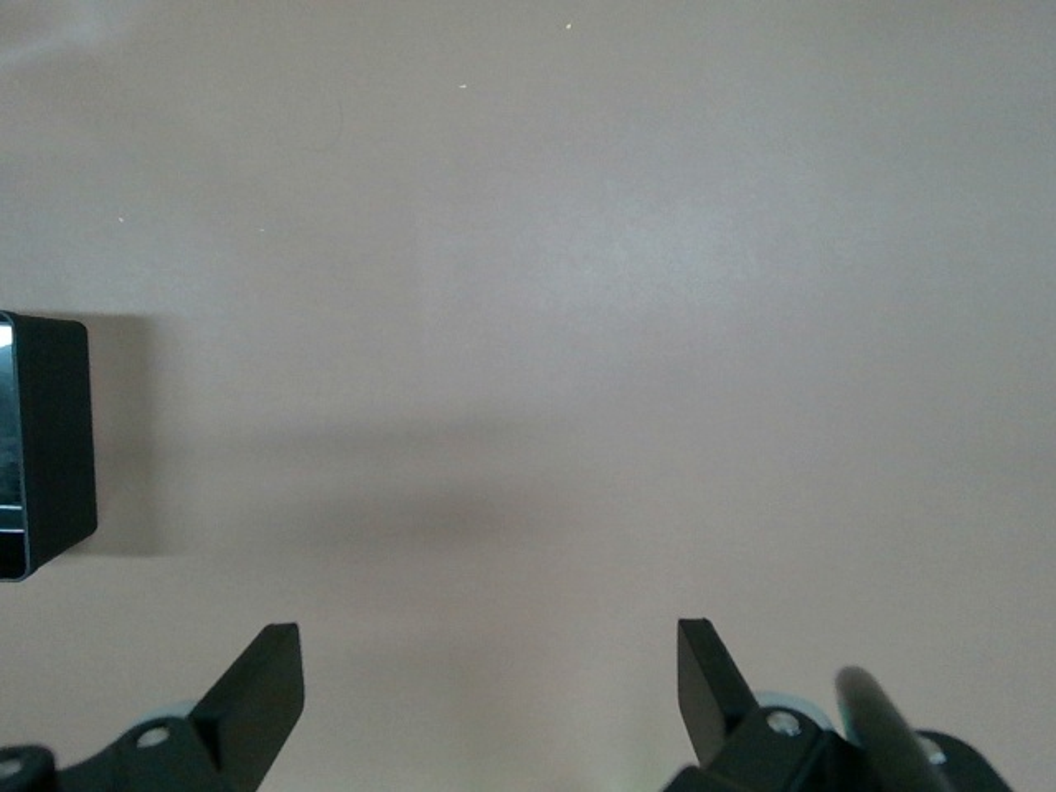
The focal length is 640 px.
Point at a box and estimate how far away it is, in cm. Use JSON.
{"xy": [42, 447], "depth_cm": 57.1}
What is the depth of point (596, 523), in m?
0.659
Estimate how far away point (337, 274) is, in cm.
63.5
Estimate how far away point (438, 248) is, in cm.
62.9
